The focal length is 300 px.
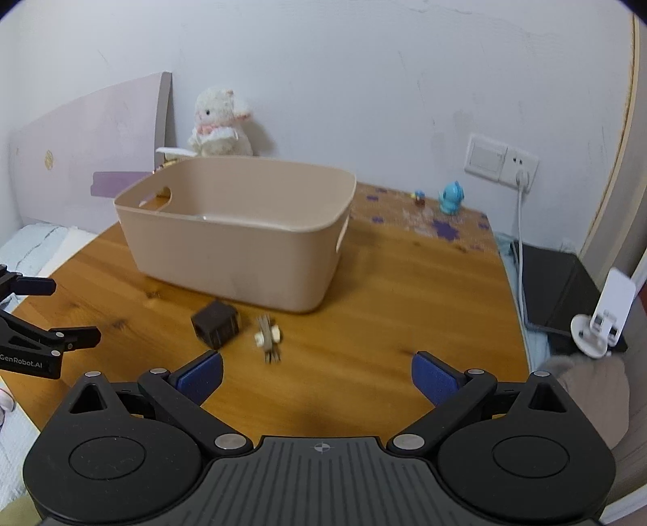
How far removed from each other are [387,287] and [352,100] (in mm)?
448

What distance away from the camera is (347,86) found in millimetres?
558

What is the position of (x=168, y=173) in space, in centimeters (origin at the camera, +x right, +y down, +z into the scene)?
(-24.2, -17.8, 41.3)

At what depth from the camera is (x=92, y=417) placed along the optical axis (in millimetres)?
54

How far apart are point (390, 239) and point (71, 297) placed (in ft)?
1.712

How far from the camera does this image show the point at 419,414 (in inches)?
10.10

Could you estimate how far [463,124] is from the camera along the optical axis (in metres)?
0.534

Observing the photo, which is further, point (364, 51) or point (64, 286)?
point (364, 51)

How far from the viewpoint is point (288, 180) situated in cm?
43.7

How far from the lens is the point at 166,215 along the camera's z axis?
0.907 ft

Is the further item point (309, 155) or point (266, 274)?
point (309, 155)

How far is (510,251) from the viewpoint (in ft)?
1.983

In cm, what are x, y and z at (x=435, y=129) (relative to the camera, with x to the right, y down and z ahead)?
(24.8, -33.9, 56.2)

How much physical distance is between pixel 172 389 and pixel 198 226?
0.751ft

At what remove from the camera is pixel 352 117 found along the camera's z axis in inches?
23.70

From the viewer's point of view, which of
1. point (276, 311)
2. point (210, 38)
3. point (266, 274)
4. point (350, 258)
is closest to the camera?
point (266, 274)

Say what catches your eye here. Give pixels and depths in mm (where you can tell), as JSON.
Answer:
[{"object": "blue figurine", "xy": [452, 198], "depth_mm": 571}, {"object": "small dark brown block", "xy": [216, 320], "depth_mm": 293}, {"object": "tiny toy", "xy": [419, 198], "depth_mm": 611}, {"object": "white phone stand", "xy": [603, 320]}]

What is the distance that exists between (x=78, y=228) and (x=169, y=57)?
2.630ft
